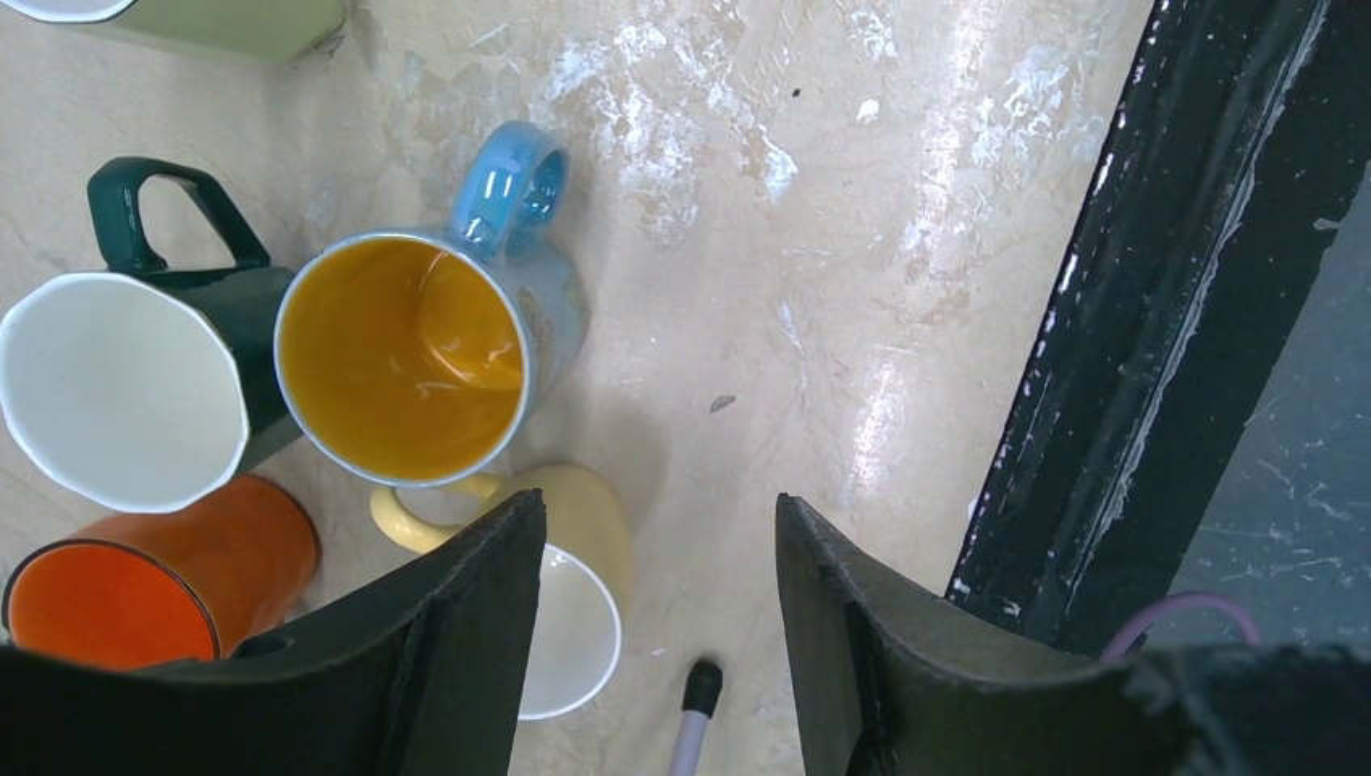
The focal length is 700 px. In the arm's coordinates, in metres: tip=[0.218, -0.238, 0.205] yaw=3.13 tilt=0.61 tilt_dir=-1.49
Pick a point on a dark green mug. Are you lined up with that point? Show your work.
Dark green mug: at (122, 388)
Spot straight below the gripper: (698, 350)
Gap right in the image ≈ -0.193 m
Gap up in the image ≈ 0.002 m
Image right, in the arm's axes = (cos(yaw), sin(yaw)) = (cos(3.13), sin(3.13)) = (-1.000, 0.012)
Image up, in the arm's axes = (-sin(yaw), cos(yaw)) = (-0.012, -1.000)
Move = gap right × image right + gap up × image up = -0.193 × (-1.000, 0.012) + 0.002 × (-0.012, -1.000) = (0.193, -0.004) m
Goal = tip + move = (0.218, -0.238) + (0.193, -0.004) = (0.411, -0.242) m
Length of the move = √(0.193² + (-0.004)²) = 0.193 m
Lined up (within 0.02 m)? 0.193 ≥ 0.02, so no
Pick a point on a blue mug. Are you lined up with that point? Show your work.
Blue mug: at (406, 356)
Spot straight below the gripper: (698, 350)
Gap right in the image ≈ -0.123 m
Gap up in the image ≈ 0.003 m
Image right, in the arm's axes = (cos(yaw), sin(yaw)) = (cos(3.13), sin(3.13)) = (-1.000, 0.012)
Image up, in the arm's axes = (-sin(yaw), cos(yaw)) = (-0.012, -1.000)
Move = gap right × image right + gap up × image up = -0.123 × (-1.000, 0.012) + 0.003 × (-0.012, -1.000) = (0.123, -0.004) m
Goal = tip + move = (0.218, -0.238) + (0.123, -0.004) = (0.341, -0.242) m
Length of the move = √(0.123² + (-0.004)²) = 0.123 m
Lined up (within 0.02 m)? 0.123 ≥ 0.02, so no
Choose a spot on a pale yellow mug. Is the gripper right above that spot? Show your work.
Pale yellow mug: at (574, 615)
Spot straight below the gripper: (698, 350)
Gap right in the image ≈ -0.053 m
Gap up in the image ≈ -0.115 m
Image right, in the arm's axes = (cos(yaw), sin(yaw)) = (cos(3.13), sin(3.13)) = (-1.000, 0.012)
Image up, in the arm's axes = (-sin(yaw), cos(yaw)) = (-0.012, -1.000)
Move = gap right × image right + gap up × image up = -0.053 × (-1.000, 0.012) + (-0.115) × (-0.012, -1.000) = (0.054, 0.114) m
Goal = tip + move = (0.218, -0.238) + (0.054, 0.114) = (0.272, -0.124) m
Length of the move = √(0.054² + 0.114²) = 0.126 m
Lined up (within 0.02 m)? 0.126 ≥ 0.02, so no
